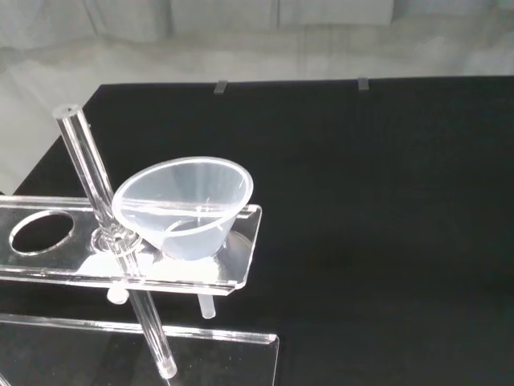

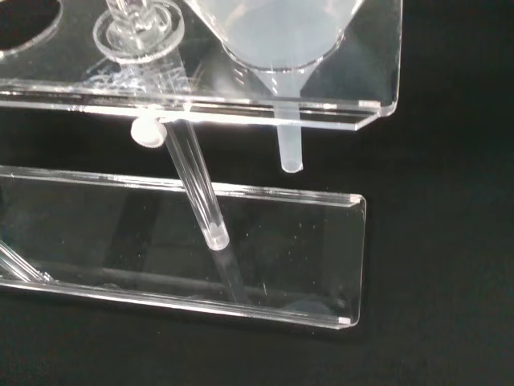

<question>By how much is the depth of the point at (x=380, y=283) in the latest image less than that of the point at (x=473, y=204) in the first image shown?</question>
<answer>0.289 meters</answer>
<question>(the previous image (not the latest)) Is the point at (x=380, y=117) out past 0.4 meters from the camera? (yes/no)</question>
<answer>yes</answer>
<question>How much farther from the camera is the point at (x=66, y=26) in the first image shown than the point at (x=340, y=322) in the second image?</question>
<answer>0.897 meters</answer>
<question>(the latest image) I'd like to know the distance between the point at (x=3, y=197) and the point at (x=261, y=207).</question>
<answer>0.198 meters</answer>
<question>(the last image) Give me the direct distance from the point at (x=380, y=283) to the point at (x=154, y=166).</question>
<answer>0.189 meters</answer>
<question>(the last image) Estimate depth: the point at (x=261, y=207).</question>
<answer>0.349 meters</answer>
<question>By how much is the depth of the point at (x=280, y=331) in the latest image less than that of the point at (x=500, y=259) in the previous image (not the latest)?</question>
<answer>0.231 meters</answer>
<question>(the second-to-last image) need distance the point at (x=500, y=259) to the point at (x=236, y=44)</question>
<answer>0.829 meters</answer>
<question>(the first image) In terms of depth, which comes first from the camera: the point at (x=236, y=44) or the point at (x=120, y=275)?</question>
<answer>the point at (x=120, y=275)</answer>
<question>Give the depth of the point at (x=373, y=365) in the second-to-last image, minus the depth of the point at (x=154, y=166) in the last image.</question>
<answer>0.065 meters</answer>
